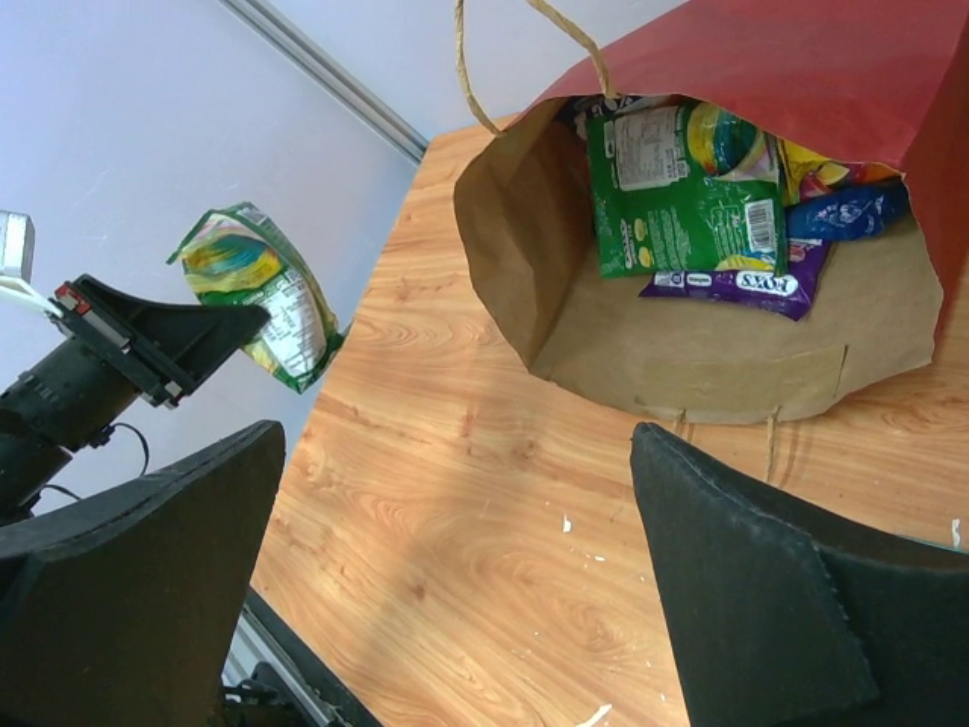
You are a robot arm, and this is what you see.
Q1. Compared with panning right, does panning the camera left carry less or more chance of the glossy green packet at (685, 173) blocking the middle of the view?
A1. less

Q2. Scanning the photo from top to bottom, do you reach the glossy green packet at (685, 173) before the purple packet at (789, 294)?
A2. yes

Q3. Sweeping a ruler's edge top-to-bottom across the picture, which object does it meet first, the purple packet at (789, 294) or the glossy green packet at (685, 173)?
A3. the glossy green packet

